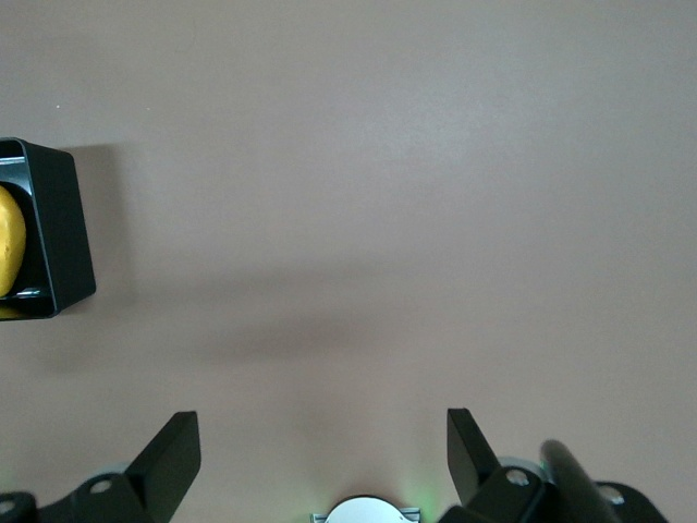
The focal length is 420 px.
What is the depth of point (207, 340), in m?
0.670
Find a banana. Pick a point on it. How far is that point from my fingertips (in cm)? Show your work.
Where the fingertips would meet: at (323, 416), depth ≈ 16.4 cm
Banana: at (13, 229), depth ≈ 60.0 cm
Ahead = object depth − fingertip depth = 60.0 − 16.4 = 43.6 cm
Right of the fingertips ≈ -47.5 cm
Down from the fingertips ≈ -10.8 cm
Distance = √(ahead² + right² + down²) = √(43.6² + (-47.5)² + (-10.8)²) = 65.4 cm
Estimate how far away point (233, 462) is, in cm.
70.3
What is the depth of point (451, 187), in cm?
61.0
